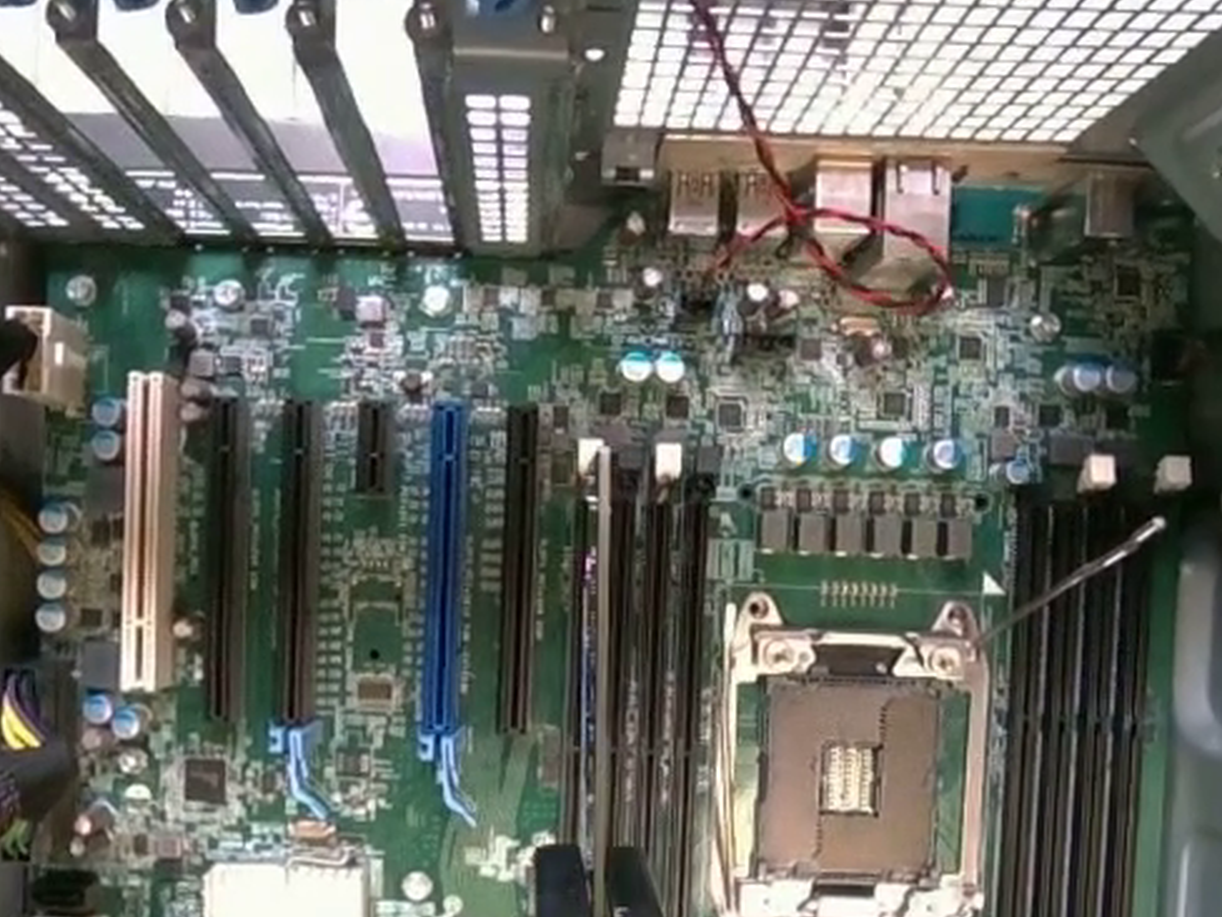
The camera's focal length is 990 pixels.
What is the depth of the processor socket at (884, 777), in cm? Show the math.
Physical span ≈ 6.4 cm
Endpoints: (760, 773), (985, 781)
Span in the image = √((985 − 760)² + (781 − 773)²) = 225 px
Distance from the camera = focal length × physical span ÷ span in the image = 990 × 6.4 ÷ 225 = 28.2 cm
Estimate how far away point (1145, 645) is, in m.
0.273
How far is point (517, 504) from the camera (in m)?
0.268
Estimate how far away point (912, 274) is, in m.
0.258
